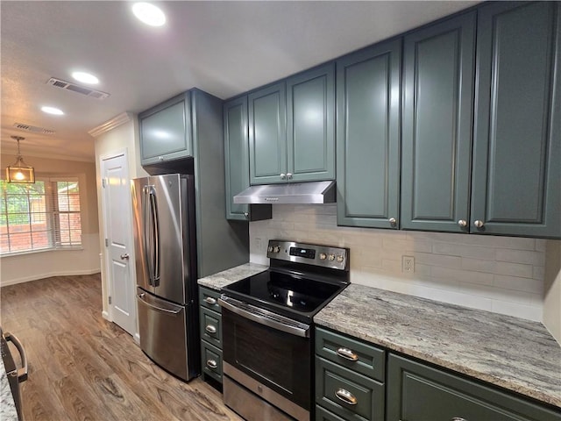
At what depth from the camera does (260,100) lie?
1950mm

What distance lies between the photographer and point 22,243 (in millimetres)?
4770

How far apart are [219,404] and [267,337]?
87 cm

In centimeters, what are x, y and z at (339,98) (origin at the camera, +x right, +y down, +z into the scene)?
(39, -73, 156)

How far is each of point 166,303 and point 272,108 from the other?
191cm

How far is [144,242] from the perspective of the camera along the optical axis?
7.42ft

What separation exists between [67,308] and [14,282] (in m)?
2.16

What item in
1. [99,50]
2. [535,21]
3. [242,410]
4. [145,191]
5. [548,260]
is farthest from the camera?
[145,191]

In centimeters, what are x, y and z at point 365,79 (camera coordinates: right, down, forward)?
(52, -80, 147)

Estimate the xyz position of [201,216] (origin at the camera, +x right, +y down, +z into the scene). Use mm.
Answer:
(-679, 49, 2053)

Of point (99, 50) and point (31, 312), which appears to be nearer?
point (99, 50)

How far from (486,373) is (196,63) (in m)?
2.21

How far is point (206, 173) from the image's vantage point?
209 cm

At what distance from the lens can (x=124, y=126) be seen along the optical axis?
264 centimetres

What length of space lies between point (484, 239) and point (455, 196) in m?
0.42

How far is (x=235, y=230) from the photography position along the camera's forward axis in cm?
239

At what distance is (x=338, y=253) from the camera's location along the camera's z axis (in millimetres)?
1909

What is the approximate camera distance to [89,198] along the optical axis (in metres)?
5.29

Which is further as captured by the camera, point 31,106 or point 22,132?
point 22,132

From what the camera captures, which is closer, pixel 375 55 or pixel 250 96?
pixel 375 55

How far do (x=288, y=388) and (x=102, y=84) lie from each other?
2.57 m

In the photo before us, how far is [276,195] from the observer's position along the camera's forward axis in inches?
67.7

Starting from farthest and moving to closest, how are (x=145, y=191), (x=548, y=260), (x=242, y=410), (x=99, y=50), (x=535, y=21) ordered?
(x=145, y=191) → (x=242, y=410) → (x=99, y=50) → (x=548, y=260) → (x=535, y=21)
